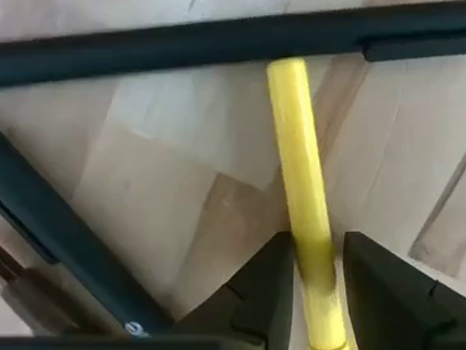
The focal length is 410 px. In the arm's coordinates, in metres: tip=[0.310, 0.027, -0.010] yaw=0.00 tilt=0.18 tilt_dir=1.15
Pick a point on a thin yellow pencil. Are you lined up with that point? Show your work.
Thin yellow pencil: pixel (306, 199)
Going straight down, the gripper lands at: (327, 254)
Offset right in the image: about -0.007 m
Offset up in the image: about 0.017 m
Image right, in the arm's axes = (cos(yaw), sin(yaw)) = (cos(0.00), sin(0.00)) = (1.000, 0.000)
Image up, in the arm's axes = (-sin(yaw), cos(yaw)) = (0.000, 1.000)
Move = offset right * image right + offset up * image up = -0.007 * (1.000, 0.000) + 0.017 * (0.000, 1.000) = (-0.007, 0.017) m
Target = tip + move = (0.310, 0.027) + (-0.007, 0.017) = (0.303, 0.044) m
Distance to move = sqrt((-0.007)^2 + 0.017^2) = 0.018 m
Lined up (within 0.02 m)? 0.018 < 0.02, so yes
